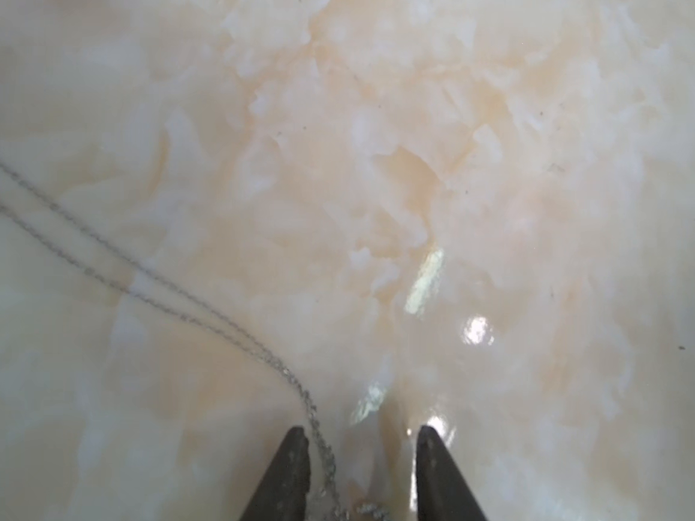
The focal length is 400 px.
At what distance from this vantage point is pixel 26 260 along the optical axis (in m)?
0.102

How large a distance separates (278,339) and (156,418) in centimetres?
3.2

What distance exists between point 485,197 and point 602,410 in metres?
0.067

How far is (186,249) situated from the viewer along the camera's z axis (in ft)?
0.353

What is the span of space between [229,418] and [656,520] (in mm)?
120

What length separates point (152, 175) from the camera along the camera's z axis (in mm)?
109

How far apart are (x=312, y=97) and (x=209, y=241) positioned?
5.0 cm

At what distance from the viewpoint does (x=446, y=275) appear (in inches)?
4.60

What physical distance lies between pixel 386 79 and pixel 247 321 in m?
0.080

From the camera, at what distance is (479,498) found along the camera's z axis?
0.109m

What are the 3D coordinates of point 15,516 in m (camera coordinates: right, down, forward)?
(-0.071, 0.051, 0.095)

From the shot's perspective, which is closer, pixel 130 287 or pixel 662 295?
pixel 130 287

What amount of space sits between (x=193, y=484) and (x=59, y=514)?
0.091 feet

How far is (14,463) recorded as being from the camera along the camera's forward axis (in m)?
0.096

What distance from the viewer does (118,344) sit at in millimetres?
102

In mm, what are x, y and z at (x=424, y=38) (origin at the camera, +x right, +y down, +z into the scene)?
(26, -70, 128)

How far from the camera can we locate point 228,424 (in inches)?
4.06

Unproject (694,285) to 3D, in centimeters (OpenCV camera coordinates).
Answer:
(11.4, 0.8, 12.9)

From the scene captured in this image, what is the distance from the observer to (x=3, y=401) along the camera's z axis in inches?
3.82
